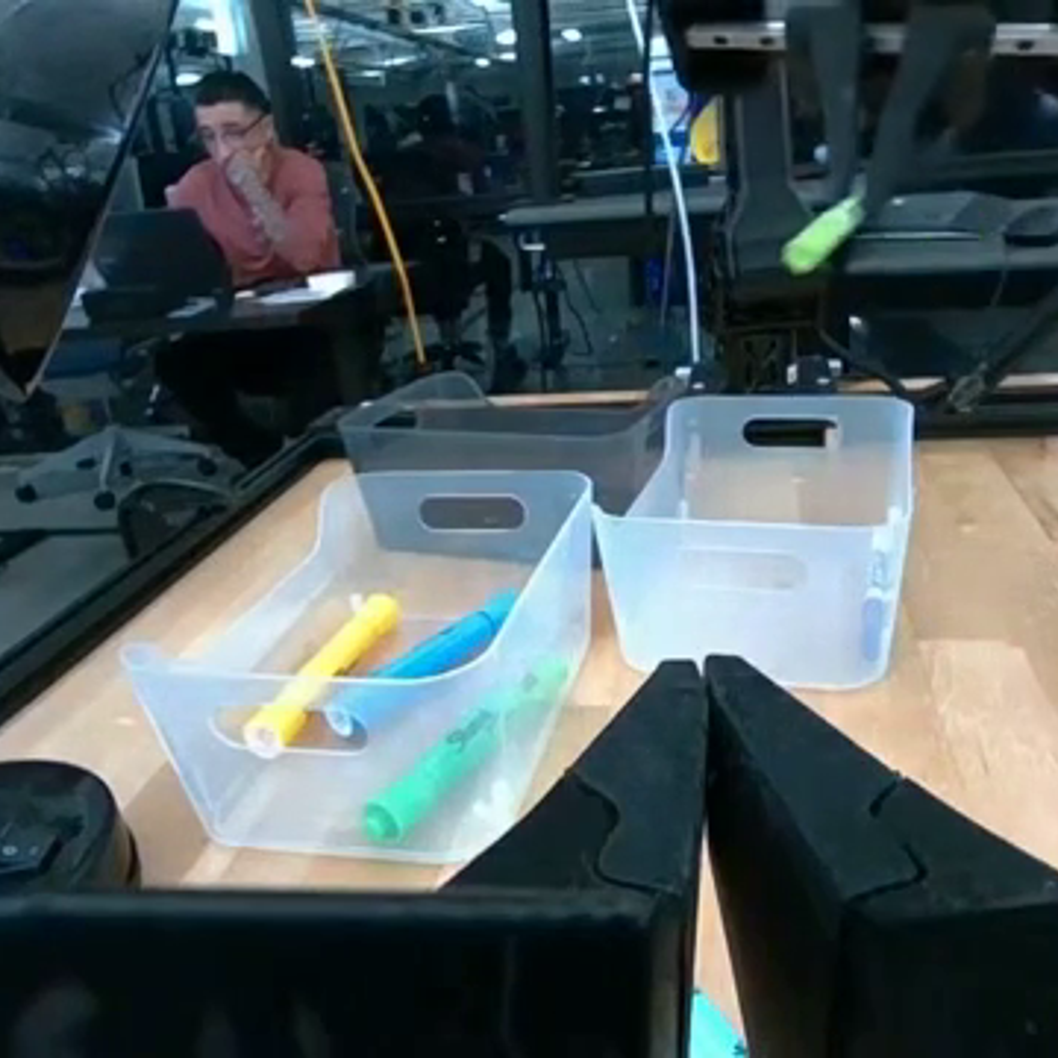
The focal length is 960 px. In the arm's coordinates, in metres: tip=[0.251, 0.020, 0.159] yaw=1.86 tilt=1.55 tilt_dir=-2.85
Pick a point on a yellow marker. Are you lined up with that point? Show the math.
Yellow marker: at (271, 730)
Spot straight below the gripper: below the picture
Offset right in the picture ≈ -0.132 m
Offset up in the picture ≈ 0.177 m
Picture right, in the arm's axes = (cos(yaw), sin(yaw)) = (cos(1.86), sin(1.86)) = (-0.285, 0.958)
Picture up, in the arm's axes = (-sin(yaw), cos(yaw)) = (-0.958, -0.285)
Move = offset right * picture right + offset up * picture up = -0.132 * (-0.285, 0.958) + 0.177 * (-0.958, -0.285) = (-0.132, -0.177) m
New position = tip + move = (0.251, 0.020) + (-0.132, -0.177) = (0.119, -0.157) m
Length of the move = sqrt((-0.132)^2 + (-0.177)^2) = 0.221 m
Lined up (within 0.02 m)? 0.221 >= 0.02, so no
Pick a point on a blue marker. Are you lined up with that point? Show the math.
Blue marker: at (362, 706)
Spot straight below the gripper: below the picture
Offset right in the picture ≈ -0.098 m
Offset up in the picture ≈ 0.174 m
Picture right, in the arm's axes = (cos(yaw), sin(yaw)) = (cos(1.86), sin(1.86)) = (-0.285, 0.958)
Picture up, in the arm's axes = (-sin(yaw), cos(yaw)) = (-0.958, -0.285)
Move = offset right * picture right + offset up * picture up = -0.098 * (-0.285, 0.958) + 0.174 * (-0.958, -0.285) = (-0.139, -0.143) m
New position = tip + move = (0.251, 0.020) + (-0.139, -0.143) = (0.112, -0.123) m
Length of the move = sqrt((-0.139)^2 + (-0.143)^2) = 0.199 m
Lined up (within 0.02 m)? 0.199 >= 0.02, so no
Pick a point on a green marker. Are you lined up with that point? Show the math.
Green marker: at (409, 797)
Spot straight below the gripper: below the picture
Offset right in the picture ≈ -0.088 m
Offset up in the picture ≈ 0.175 m
Picture right, in the arm's axes = (cos(yaw), sin(yaw)) = (cos(1.86), sin(1.86)) = (-0.285, 0.958)
Picture up, in the arm's axes = (-sin(yaw), cos(yaw)) = (-0.958, -0.285)
Move = offset right * picture right + offset up * picture up = -0.088 * (-0.285, 0.958) + 0.175 * (-0.958, -0.285) = (-0.143, -0.134) m
New position = tip + move = (0.251, 0.020) + (-0.143, -0.134) = (0.108, -0.114) m
Length of the move = sqrt((-0.143)^2 + (-0.134)^2) = 0.196 m
Lined up (within 0.02 m)? 0.196 >= 0.02, so no
